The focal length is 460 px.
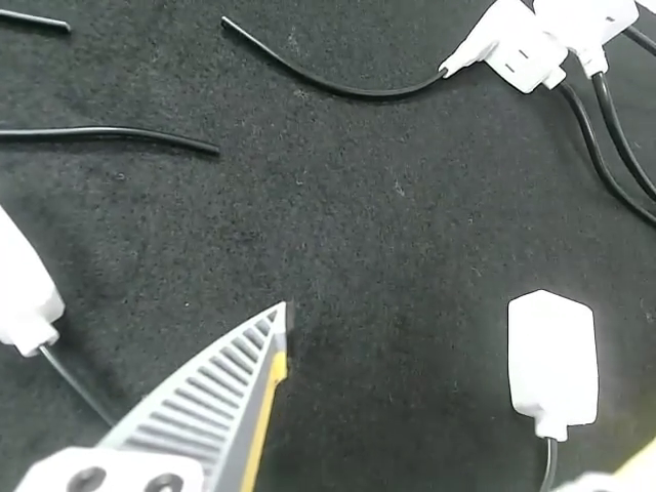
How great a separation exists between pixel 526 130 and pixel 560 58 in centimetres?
4.0

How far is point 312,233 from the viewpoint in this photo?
18.9cm

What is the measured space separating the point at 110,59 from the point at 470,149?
0.569 feet

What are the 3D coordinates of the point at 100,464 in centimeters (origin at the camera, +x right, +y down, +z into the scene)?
(-3.1, 3.1, 6.6)

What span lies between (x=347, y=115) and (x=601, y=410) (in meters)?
0.177

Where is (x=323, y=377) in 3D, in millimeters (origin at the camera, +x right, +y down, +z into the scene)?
(2, 49, 168)

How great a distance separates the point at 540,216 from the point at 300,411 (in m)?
0.163

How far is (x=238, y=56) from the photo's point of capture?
0.689 feet

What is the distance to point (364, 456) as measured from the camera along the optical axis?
16.3cm

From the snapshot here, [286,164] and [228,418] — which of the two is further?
[286,164]

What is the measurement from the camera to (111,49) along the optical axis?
0.188 m

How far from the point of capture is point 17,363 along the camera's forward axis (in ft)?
0.449

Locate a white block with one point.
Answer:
(552,354)

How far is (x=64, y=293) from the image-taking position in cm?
14.8

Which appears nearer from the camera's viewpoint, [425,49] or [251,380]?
[251,380]

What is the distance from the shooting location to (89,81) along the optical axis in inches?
7.07

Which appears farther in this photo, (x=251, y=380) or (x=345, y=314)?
(x=345, y=314)

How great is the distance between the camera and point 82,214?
16.0 centimetres
